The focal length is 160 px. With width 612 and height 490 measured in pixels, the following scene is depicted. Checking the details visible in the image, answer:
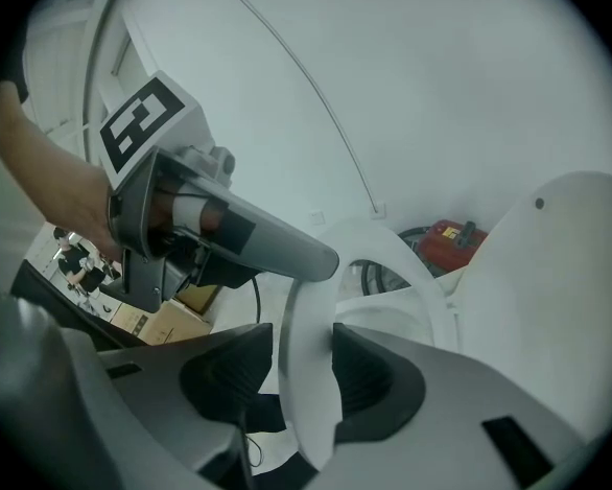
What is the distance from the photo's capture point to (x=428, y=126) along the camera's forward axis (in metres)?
0.438

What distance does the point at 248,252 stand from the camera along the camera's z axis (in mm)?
78

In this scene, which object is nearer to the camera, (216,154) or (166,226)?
(166,226)

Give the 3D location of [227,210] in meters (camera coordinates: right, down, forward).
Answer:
(-0.040, -0.017, 0.073)

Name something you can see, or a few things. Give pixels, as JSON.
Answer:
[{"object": "toilet seat", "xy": [308, 388]}]

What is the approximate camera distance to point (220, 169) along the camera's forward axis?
11.4 cm

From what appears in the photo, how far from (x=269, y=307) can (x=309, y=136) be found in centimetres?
107.7

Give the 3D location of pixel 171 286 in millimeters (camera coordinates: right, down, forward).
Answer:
(-95, 30, 89)

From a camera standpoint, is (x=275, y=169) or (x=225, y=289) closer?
(x=275, y=169)

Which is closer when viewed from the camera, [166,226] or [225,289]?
[166,226]

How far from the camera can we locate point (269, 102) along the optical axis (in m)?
0.543

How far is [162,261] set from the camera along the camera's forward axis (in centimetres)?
8.0

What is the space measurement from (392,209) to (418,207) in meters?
0.131

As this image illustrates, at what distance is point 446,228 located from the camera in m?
0.493

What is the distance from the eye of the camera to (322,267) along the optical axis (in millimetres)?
93

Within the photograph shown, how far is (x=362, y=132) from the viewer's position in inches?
21.35

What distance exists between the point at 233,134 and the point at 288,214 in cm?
55.3

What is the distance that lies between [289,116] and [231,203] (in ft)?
2.402
